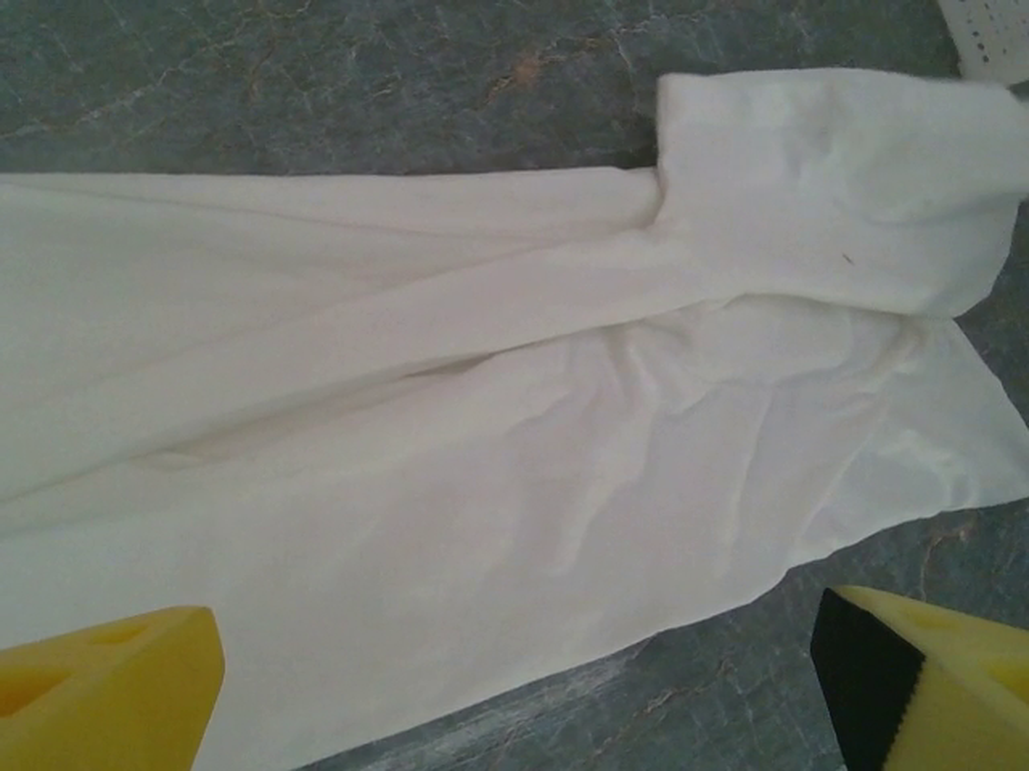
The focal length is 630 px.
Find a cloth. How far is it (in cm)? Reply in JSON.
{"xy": [459, 434], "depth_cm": 24.2}
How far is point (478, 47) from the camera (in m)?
0.284
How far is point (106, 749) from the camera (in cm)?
7.0
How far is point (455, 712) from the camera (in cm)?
23.0
